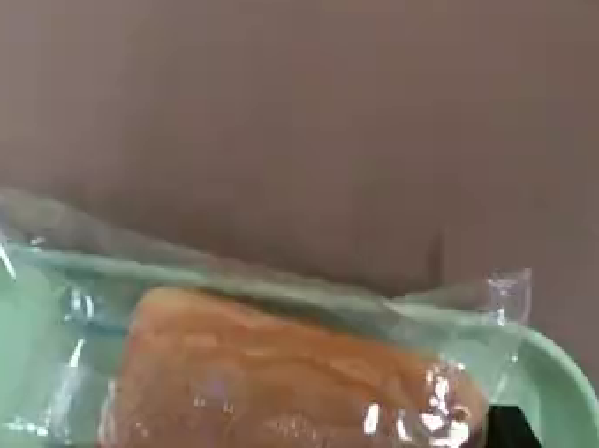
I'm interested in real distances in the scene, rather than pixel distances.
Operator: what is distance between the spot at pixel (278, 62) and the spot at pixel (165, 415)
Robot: 9 cm
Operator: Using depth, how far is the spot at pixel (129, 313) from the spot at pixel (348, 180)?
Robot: 6 cm
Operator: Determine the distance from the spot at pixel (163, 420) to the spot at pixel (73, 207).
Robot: 7 cm
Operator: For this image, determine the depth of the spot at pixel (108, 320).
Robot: 17 cm
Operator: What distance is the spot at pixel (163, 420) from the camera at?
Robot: 13 cm
